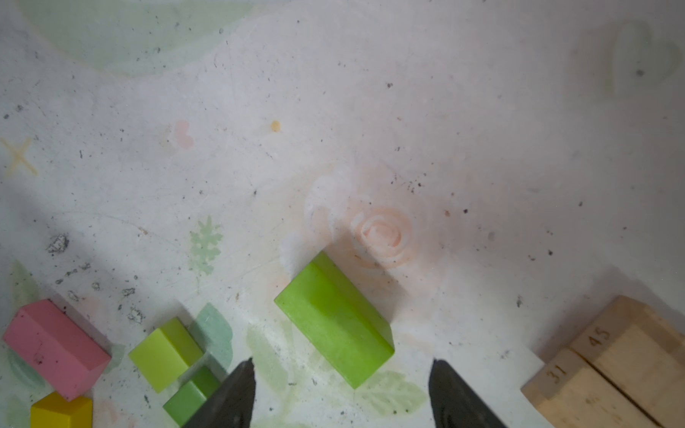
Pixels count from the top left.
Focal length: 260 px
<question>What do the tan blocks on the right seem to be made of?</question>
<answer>They look like they are made of plain, unpainted wood or cardboard.</answer>
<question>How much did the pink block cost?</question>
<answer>Can't tell from the photo.</answer>
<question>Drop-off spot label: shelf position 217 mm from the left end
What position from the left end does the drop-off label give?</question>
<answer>217 mm</answer>
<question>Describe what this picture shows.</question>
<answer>Several colored blocks and some plain tan ones sit on a pale, speckled surface with faint floral patterns, with two dark gripper tips at the bottom edge.</answer>
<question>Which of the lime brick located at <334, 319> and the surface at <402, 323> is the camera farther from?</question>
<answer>the surface at <402, 323></answer>
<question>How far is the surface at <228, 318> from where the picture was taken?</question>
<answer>~16.3 cm</answer>
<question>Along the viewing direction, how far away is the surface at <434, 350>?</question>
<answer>~15.0 cm</answer>
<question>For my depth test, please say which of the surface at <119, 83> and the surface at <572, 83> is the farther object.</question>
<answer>the surface at <119, 83></answer>
